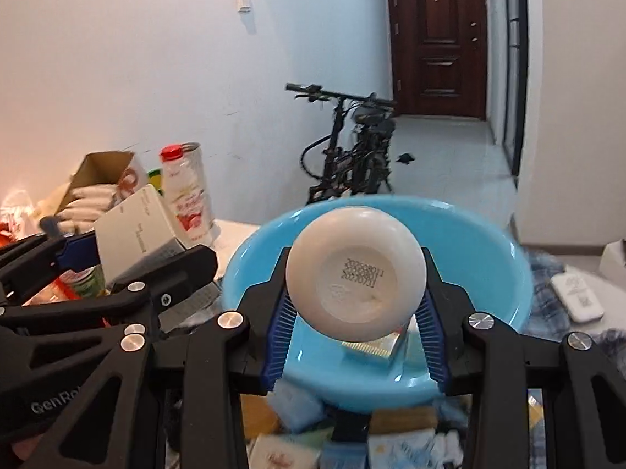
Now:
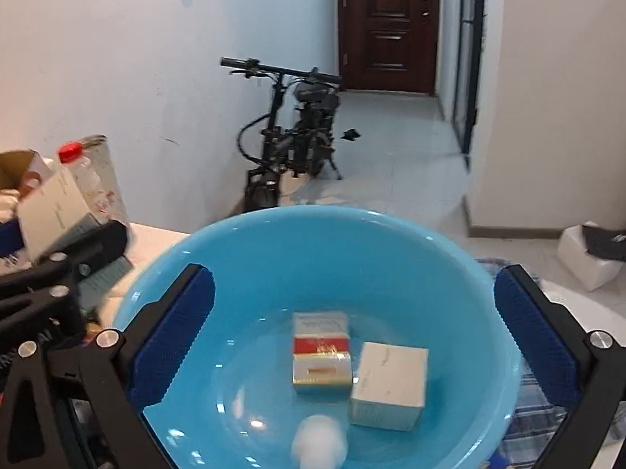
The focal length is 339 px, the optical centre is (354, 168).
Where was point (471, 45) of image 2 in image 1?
[518, 69]
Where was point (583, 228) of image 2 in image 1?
[624, 243]
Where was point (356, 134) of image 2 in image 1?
[411, 158]
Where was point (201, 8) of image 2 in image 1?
[264, 37]
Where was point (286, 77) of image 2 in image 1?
[347, 101]
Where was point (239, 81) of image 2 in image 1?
[302, 105]
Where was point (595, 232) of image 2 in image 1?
out of view
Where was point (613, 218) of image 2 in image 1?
out of view
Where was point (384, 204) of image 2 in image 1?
hidden
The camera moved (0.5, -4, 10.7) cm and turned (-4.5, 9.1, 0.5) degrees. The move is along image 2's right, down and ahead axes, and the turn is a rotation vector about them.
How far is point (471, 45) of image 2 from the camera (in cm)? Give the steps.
In image 1: (518, 69)
Lens distortion: too large to triangulate
Depth by eye ≈ 224.4 cm
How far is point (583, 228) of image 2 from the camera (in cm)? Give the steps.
In image 1: (624, 243)
Lens distortion: too large to triangulate
Depth by eye ≈ 130.1 cm
